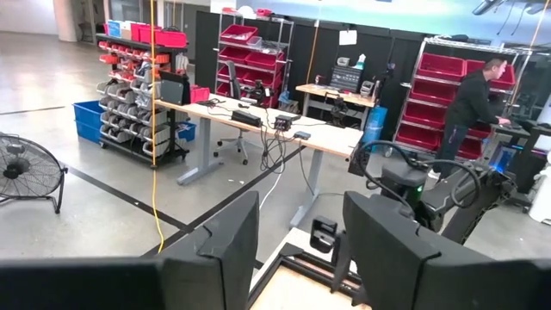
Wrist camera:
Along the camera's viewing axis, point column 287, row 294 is 71 centimetres out.
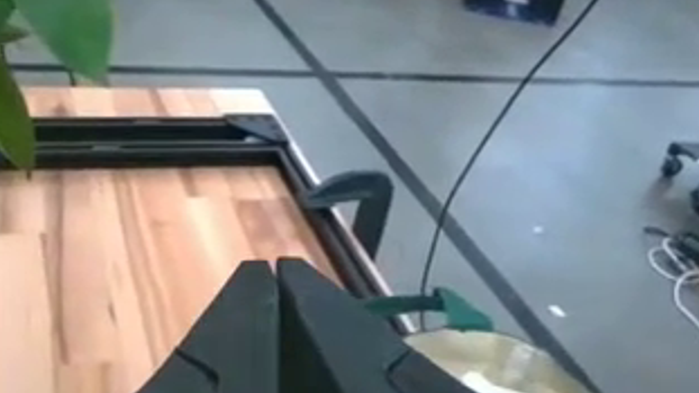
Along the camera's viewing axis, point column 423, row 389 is 7 centimetres out.
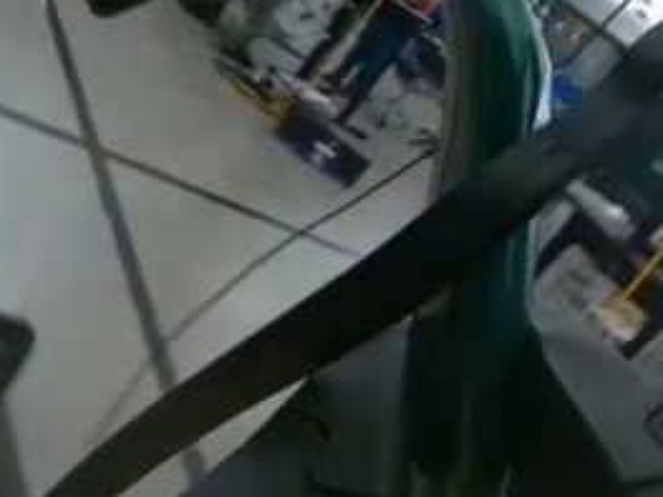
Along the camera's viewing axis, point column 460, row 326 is 9 centimetres out.
